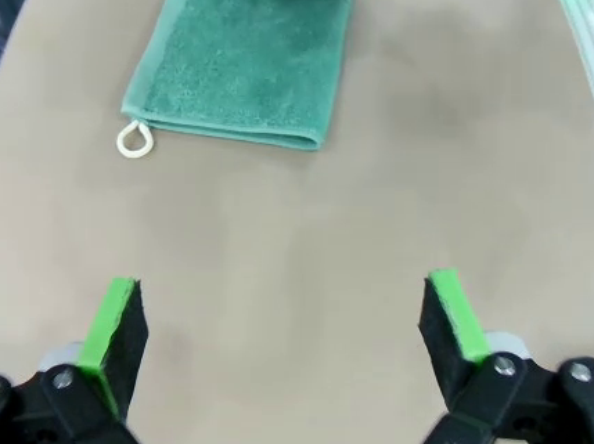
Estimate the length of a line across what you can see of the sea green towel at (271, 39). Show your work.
True size ~ 17.5 cm
Edges: (158, 20), (342, 52)
Size in the image = sqrt((342 - 158)**2 + (52 - 20)**2) = 187 px
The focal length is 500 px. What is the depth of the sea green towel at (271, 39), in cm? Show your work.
Depth = focal length * true size / size in the image = 500 * 17.5 / 187 = 46.8 cm
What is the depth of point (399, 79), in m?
0.441
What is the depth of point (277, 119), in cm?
40.2
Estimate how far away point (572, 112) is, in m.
0.439
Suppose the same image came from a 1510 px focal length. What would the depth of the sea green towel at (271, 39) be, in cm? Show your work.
Depth = focal length * true size / size in the image = 1510 * 17.5 / 187 = 141.3 cm
